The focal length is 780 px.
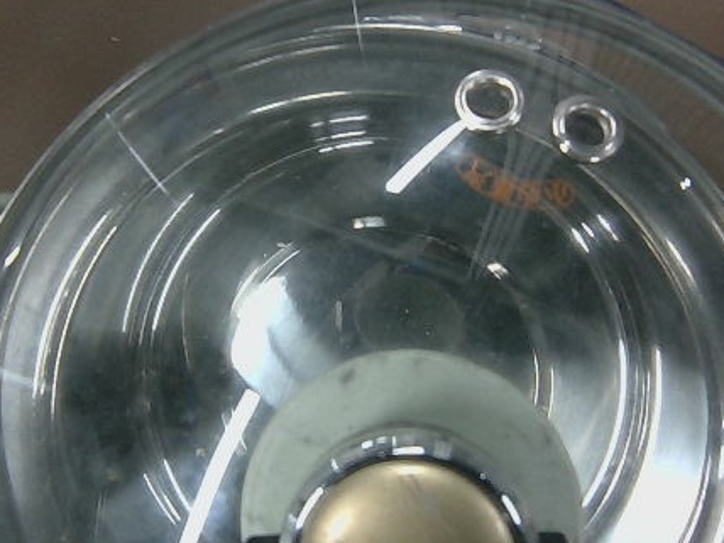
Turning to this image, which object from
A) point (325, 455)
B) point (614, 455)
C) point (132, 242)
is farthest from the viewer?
point (614, 455)

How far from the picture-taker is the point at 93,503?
0.230m

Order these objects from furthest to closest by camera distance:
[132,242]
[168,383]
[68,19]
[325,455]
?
1. [68,19]
2. [168,383]
3. [132,242]
4. [325,455]

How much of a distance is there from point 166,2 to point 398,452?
0.892 feet

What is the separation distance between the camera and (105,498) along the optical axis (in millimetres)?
233

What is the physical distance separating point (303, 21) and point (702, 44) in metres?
0.207

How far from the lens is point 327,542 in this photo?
5.60 inches

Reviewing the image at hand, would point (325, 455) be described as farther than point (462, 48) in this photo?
No

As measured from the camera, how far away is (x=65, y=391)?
22.4 centimetres

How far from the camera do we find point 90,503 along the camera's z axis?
229 millimetres

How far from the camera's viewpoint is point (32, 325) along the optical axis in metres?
0.214

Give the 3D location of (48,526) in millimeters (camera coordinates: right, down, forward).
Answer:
(-88, 72, 217)

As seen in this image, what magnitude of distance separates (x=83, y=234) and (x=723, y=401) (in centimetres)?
19.0

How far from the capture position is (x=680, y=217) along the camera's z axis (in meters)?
0.220

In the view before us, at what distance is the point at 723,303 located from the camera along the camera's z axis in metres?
0.225

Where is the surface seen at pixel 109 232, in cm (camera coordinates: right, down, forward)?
(-7.2, -1.1, 22.1)

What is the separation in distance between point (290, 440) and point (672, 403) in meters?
0.140

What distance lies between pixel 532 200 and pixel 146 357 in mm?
130

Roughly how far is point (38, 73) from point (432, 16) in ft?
0.744

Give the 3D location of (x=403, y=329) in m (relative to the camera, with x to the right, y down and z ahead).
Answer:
(0.015, 0.021, 0.279)

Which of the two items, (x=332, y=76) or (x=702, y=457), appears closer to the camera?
(x=332, y=76)

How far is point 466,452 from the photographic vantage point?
145 millimetres
